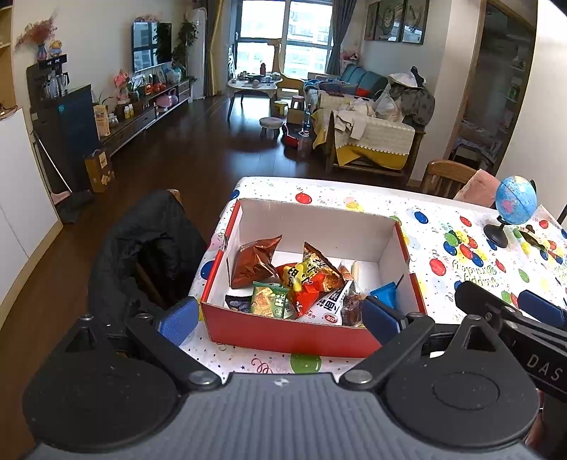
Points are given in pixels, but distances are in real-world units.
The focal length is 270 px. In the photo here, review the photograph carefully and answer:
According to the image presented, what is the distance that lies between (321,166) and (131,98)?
230.6 cm

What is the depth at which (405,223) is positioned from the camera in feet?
1.991

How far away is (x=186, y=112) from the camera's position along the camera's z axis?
3.457m

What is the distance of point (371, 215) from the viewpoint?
43.0 cm

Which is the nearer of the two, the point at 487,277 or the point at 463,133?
the point at 487,277

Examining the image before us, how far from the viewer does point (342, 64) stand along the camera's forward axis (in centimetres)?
389.0

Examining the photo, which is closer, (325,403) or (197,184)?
(325,403)

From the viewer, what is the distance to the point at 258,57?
4.038m

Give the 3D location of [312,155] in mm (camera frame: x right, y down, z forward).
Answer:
(305, -785, 2504)

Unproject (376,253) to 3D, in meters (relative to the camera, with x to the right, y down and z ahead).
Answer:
(0.182, 0.032, 0.479)

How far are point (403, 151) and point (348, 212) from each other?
6.264 feet

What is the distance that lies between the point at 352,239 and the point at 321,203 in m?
0.191

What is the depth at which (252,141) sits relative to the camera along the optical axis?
2722 millimetres

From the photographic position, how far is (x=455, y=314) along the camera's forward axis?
409 mm

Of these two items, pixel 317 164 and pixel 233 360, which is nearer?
pixel 233 360

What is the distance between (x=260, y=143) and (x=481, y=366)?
112.39 inches

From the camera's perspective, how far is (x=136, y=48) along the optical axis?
90.33 inches

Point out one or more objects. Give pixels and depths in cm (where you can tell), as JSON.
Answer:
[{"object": "blue wrapper", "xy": [384, 291], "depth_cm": 38.9}, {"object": "loose wrapper", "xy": [532, 235]}, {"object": "brown foil packet", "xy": [253, 264], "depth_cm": 40.3}, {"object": "table", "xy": [442, 226], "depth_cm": 61.3}, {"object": "red snack box", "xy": [283, 334], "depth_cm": 30.4}, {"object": "green packet", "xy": [270, 299], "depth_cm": 36.1}]
